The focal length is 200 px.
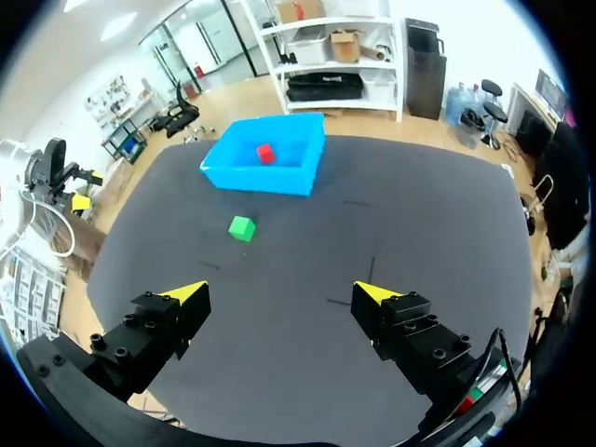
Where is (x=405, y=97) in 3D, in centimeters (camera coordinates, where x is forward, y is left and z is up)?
(149.1, -122.5, 124.1)

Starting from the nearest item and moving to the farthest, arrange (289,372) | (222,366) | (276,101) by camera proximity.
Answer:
(289,372)
(222,366)
(276,101)

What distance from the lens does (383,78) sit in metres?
1.255

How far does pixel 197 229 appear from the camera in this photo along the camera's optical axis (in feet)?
1.251

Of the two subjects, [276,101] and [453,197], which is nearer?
[453,197]

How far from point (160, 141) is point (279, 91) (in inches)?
94.10

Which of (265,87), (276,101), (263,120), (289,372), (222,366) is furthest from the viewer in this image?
(265,87)

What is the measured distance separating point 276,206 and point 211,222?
13.8 cm

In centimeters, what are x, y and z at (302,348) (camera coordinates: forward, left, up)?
(22.2, -2.0, -17.7)

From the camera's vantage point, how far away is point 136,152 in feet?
9.065

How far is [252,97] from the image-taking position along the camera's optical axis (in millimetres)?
2433

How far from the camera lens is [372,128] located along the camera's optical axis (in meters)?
1.459

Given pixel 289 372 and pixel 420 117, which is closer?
pixel 289 372

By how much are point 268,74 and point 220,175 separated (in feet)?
11.706

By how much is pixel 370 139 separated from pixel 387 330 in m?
0.414

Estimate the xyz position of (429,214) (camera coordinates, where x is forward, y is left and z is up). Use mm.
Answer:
(265, -236, 4)

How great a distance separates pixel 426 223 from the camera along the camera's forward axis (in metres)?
0.261

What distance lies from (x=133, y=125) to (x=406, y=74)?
4741 millimetres

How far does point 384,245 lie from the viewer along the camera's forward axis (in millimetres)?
266

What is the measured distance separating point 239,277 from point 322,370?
192 millimetres

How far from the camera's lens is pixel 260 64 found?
109.04 inches

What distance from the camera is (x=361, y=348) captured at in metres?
0.201

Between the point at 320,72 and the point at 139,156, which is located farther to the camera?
the point at 139,156
